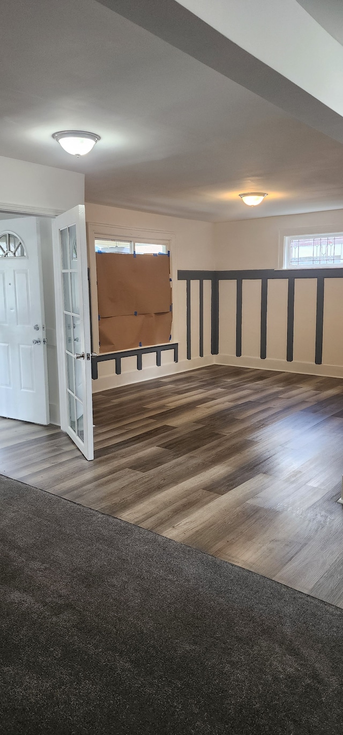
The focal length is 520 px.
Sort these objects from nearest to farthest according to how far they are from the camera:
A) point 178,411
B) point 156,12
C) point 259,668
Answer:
point 156,12
point 259,668
point 178,411

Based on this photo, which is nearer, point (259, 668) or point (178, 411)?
point (259, 668)

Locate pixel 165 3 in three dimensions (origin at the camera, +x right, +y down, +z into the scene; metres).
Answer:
(-0.01, -0.91, 1.30)

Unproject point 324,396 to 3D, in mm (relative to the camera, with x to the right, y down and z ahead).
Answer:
(1945, 371, 6562)

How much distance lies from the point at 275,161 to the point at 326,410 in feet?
9.39

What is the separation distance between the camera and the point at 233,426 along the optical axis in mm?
5262

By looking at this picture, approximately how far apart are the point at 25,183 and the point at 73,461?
93.5 inches

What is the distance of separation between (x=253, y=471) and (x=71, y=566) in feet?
5.85

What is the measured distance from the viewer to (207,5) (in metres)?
1.41

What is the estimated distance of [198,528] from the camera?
3066mm

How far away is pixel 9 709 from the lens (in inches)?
70.0

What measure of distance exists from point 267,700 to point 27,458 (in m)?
2.93

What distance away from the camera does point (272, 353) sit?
844 cm

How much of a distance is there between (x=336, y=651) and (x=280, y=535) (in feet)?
3.10

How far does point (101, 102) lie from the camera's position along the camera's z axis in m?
2.91

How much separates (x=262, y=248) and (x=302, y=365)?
6.45ft

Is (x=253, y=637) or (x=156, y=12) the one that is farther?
(x=253, y=637)

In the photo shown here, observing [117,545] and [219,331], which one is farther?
[219,331]

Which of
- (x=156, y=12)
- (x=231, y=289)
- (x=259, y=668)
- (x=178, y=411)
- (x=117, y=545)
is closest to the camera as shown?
(x=156, y=12)

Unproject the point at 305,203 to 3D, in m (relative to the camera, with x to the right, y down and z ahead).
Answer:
(1.74, -2.12, 6.68)

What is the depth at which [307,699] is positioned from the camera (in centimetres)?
181

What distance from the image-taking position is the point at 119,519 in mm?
3189

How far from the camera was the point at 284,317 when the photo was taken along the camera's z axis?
26.9 feet
